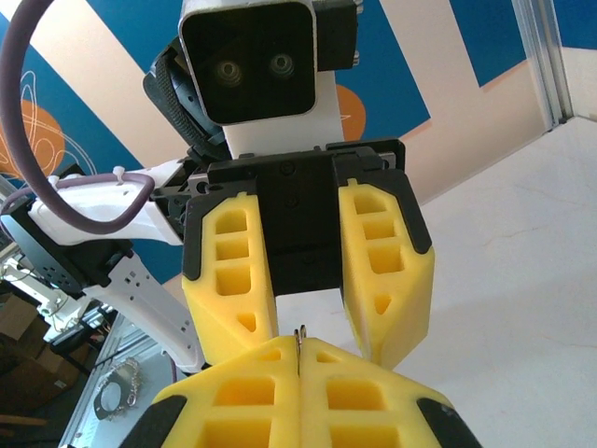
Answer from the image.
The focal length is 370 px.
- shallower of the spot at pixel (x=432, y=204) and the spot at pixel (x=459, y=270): the spot at pixel (x=459, y=270)
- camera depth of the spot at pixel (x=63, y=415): 97.0 inches
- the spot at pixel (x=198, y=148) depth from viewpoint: 9.6 inches
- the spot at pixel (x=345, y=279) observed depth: 5.5 inches
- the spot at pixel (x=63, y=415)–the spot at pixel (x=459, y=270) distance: 114.3 inches
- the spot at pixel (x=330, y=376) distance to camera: 2.8 inches
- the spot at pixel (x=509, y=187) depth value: 26.1 inches
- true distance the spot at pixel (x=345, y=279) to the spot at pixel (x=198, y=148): 5.9 inches
